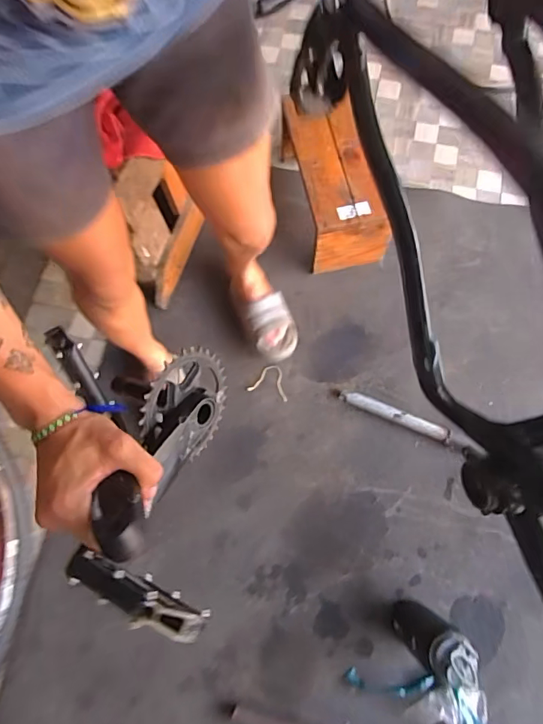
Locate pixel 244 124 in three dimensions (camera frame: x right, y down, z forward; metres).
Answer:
(-0.033, -0.294, 0.585)

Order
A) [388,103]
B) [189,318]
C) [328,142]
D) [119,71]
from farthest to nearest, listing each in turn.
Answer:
[388,103], [189,318], [328,142], [119,71]

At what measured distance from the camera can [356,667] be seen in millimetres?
1014

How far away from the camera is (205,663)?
39.79 inches

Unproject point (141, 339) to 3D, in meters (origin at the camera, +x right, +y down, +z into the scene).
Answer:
(-0.284, -0.049, 1.031)

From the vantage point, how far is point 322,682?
1.01m

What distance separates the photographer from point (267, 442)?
1164 millimetres

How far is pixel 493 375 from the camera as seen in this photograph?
1241 mm

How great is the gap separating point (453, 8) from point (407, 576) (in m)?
1.78

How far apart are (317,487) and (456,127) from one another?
3.700 feet

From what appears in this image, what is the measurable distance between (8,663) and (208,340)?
86.0 centimetres

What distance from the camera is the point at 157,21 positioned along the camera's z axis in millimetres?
464

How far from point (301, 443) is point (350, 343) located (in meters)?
0.30

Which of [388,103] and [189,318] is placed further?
[388,103]

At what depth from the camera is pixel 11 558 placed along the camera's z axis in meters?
1.06

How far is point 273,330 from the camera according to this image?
1178mm

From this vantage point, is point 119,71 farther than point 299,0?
No

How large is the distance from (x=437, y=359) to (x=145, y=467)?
0.954 feet

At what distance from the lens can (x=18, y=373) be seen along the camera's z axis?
385mm

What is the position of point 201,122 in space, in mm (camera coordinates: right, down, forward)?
(-86, -292, 574)

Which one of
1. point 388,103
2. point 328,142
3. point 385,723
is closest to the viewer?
point 385,723

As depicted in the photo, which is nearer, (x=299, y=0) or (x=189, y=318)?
(x=189, y=318)

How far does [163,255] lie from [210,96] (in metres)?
0.67
